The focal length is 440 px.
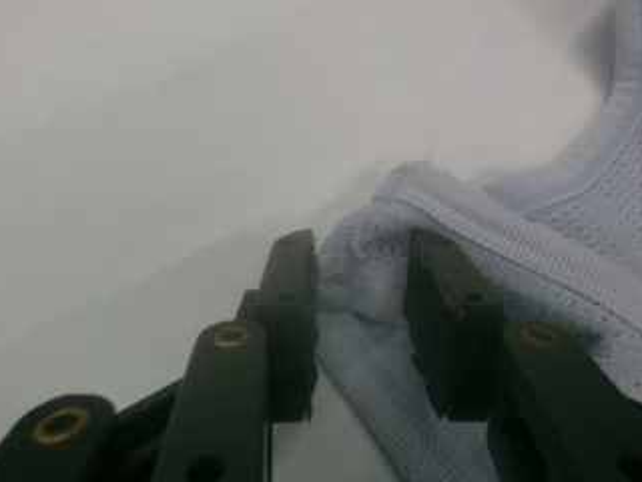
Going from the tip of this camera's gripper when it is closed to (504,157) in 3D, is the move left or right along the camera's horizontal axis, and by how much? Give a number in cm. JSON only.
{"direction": "right", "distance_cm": 5.2}

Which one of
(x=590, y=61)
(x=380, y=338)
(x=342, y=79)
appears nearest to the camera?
(x=380, y=338)

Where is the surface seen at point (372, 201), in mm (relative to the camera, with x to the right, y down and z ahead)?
(13, -10, 109)

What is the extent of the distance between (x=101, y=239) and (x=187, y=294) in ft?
0.091

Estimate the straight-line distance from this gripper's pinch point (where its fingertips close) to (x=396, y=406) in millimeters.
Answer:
36

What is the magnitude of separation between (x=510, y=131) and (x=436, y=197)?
0.206ft

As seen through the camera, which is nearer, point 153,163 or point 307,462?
point 307,462

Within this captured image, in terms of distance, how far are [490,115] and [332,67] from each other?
5.8 cm

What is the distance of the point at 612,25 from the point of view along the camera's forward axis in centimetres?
18.3

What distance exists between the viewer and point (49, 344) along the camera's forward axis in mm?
102

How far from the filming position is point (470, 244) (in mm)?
102

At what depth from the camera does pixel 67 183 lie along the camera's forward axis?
0.120m

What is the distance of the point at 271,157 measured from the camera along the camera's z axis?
132 millimetres

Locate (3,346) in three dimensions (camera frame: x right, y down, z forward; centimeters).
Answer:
(-7.4, 2.5, 10.1)

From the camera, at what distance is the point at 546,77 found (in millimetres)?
163

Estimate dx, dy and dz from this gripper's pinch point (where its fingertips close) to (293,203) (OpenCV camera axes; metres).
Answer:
(-0.017, -0.018, 0.013)

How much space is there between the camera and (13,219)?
0.372 ft

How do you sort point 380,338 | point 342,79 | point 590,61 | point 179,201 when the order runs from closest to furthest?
1. point 380,338
2. point 179,201
3. point 342,79
4. point 590,61

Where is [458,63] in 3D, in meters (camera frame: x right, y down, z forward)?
(0.051, -0.065, 0.160)

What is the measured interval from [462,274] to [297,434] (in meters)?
0.055

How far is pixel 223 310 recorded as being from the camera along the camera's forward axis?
11.1 cm

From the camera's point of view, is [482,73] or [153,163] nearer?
[153,163]

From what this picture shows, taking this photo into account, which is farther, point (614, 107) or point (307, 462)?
point (614, 107)

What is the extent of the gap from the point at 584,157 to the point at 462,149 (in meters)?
0.039

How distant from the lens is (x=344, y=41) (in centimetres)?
15.7

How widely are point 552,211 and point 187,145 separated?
10.7 centimetres

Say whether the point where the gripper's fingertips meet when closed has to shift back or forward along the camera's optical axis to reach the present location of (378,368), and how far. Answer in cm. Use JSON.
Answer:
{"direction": "back", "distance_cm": 2.1}
